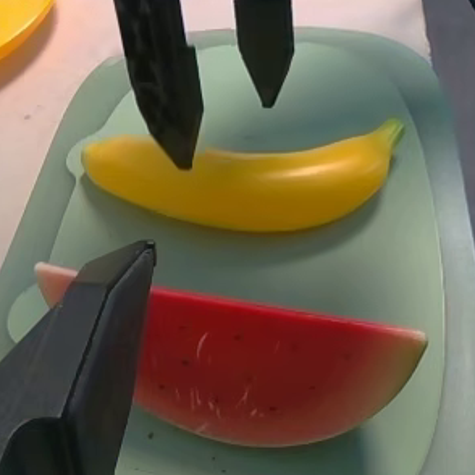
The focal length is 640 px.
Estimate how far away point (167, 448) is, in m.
0.216
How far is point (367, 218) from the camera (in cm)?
28.4
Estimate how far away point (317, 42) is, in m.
0.378
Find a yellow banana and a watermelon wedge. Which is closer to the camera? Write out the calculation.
Yellow banana: at (299, 189), depth ≈ 27.0 cm
Watermelon wedge: at (235, 370), depth ≈ 18.7 cm
Comparison: 18.7 < 27.0
Closer to the camera: watermelon wedge
